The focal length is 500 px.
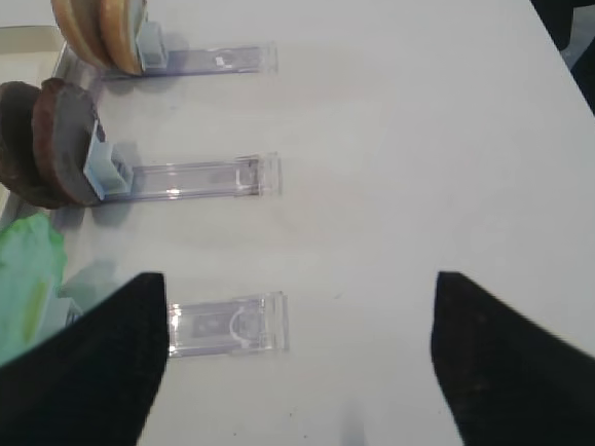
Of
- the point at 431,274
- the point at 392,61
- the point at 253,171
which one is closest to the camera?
the point at 431,274

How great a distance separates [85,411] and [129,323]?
0.021 meters

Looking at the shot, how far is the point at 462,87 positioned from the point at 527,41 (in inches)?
3.93

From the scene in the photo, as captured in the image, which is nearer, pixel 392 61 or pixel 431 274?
pixel 431 274

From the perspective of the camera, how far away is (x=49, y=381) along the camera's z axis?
0.074 metres

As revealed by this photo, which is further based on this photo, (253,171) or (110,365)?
(253,171)

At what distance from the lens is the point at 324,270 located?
1.156 feet

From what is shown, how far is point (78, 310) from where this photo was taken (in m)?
0.317

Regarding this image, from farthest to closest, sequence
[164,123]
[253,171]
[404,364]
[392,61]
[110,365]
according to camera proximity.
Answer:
[392,61] > [164,123] > [253,171] > [404,364] > [110,365]

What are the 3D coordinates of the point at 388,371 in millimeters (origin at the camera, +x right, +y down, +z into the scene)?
(56, 91, 312)

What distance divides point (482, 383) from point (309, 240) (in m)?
0.273

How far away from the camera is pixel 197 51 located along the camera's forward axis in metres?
0.496

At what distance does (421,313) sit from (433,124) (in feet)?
0.580

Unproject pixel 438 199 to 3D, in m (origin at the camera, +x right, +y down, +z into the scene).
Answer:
(0.108, -0.018, 0.383)

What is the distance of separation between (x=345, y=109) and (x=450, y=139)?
94mm

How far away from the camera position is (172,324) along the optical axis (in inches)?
13.16

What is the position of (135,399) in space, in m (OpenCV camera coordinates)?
(-0.032, 0.035, 0.102)

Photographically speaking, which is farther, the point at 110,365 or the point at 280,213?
the point at 280,213

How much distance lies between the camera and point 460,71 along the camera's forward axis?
0.466 metres

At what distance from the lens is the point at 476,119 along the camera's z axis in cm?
42.9

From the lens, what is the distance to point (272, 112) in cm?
44.4

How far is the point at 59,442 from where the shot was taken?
2.81 inches

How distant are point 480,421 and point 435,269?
259 millimetres
